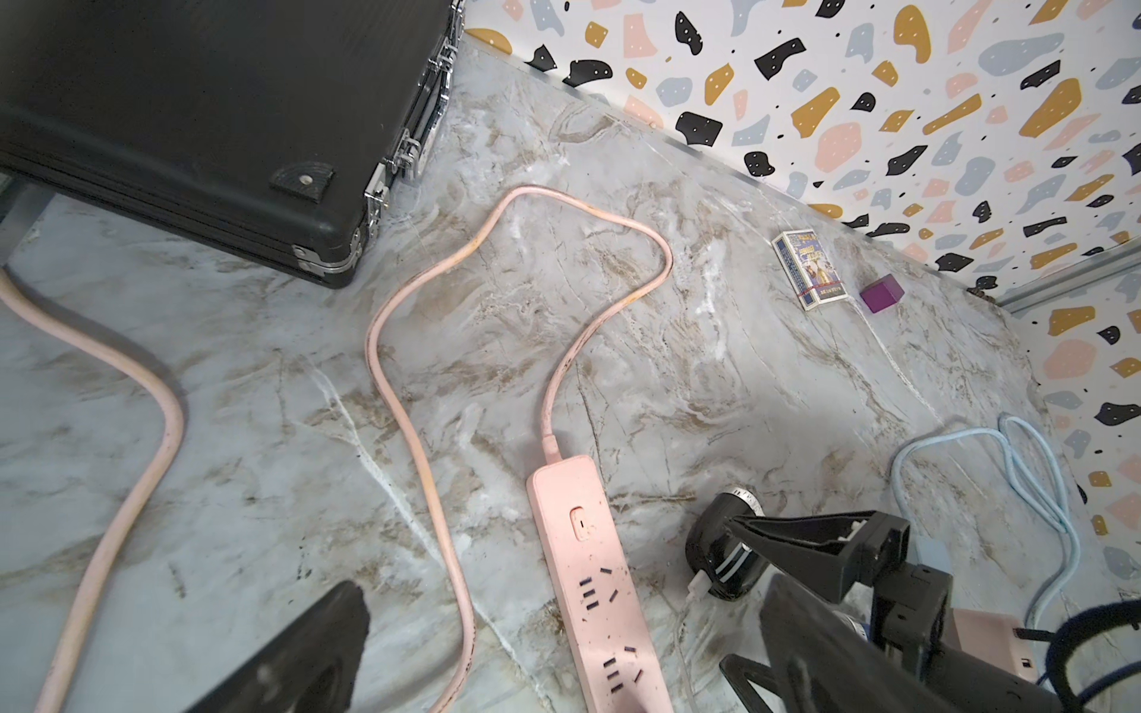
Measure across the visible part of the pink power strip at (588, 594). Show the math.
Physical size: about 4.6 cm
Edge pixels: (559, 604), (632, 581)
Apparent size = sqrt((632 - 559)^2 + (604 - 581)^2) = 77 px
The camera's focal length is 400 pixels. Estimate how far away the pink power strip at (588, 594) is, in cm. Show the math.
Depth = focal length * physical size / apparent size = 400 * 4.6 / 77 = 23.9 cm
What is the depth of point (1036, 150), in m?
0.475
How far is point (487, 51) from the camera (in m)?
0.403
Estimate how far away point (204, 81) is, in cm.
21.2
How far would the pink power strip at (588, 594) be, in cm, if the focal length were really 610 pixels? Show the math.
Depth = focal length * physical size / apparent size = 610 * 4.6 / 77 = 36.4 cm
